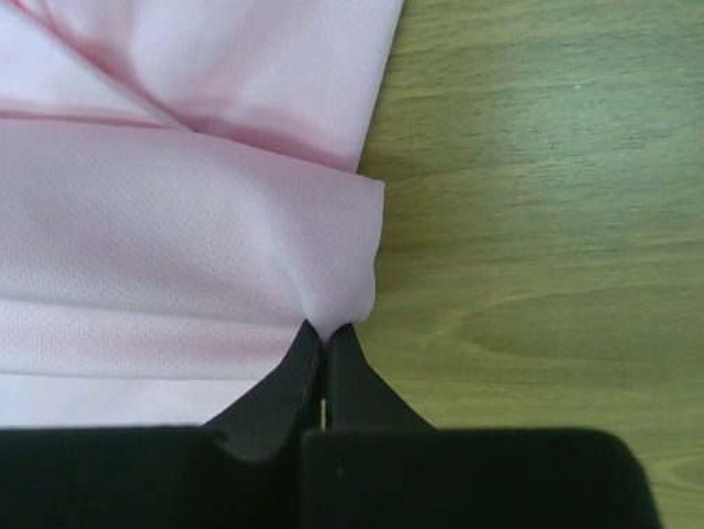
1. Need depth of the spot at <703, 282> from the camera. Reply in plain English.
It's about 15.7 cm away.
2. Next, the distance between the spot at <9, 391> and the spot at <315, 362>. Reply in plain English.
My estimate is 13.3 cm.
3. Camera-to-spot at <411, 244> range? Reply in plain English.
Roughly 16.3 cm.
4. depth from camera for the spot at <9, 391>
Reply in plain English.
18.5 cm, roughly.
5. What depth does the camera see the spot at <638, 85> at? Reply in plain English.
13.1 cm or so.
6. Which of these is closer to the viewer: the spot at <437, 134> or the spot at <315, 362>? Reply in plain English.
Looks like the spot at <315, 362>.
